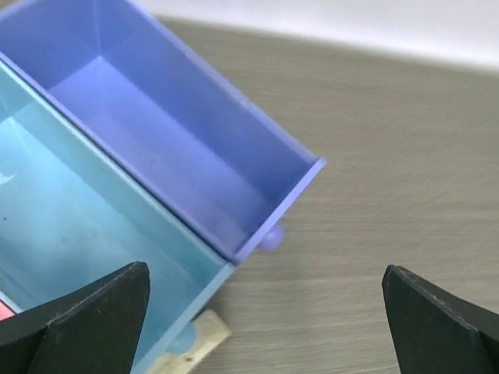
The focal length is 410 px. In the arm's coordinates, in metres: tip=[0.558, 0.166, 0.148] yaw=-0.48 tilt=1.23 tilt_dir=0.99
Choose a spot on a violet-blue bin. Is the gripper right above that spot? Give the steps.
Violet-blue bin: at (111, 67)
Spot straight below the gripper: (217, 313)
Offset right in the picture ≈ -0.084 m
Offset up in the picture ≈ 0.163 m
Picture right, in the arm's axes = (cos(yaw), sin(yaw)) = (cos(-0.48), sin(-0.48)) = (0.887, -0.462)
Picture up, in the arm's axes = (-sin(yaw), cos(yaw)) = (0.462, 0.887)
Move = offset right × picture right + offset up × picture up = -0.084 × (0.887, -0.462) + 0.163 × (0.462, 0.887) = (0.001, 0.183) m
Goal = tip + move = (0.558, 0.166) + (0.001, 0.183) = (0.559, 0.349) m
Length of the move = √(0.001² + 0.183²) = 0.183 m
Lined up (within 0.02 m)? 0.183 ≥ 0.02, so no
